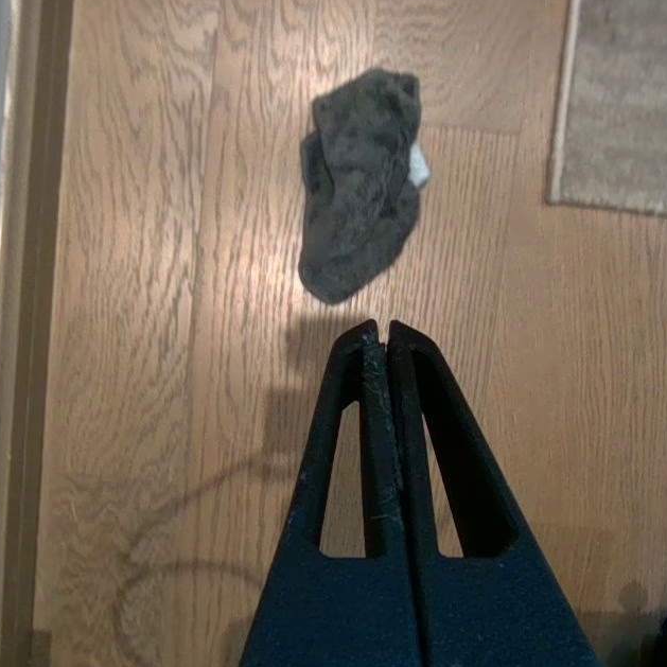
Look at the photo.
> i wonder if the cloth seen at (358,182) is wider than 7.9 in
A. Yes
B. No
B
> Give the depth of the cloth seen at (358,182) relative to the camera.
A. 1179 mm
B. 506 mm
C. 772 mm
B
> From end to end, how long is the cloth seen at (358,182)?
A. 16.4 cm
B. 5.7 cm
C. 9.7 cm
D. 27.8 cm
A
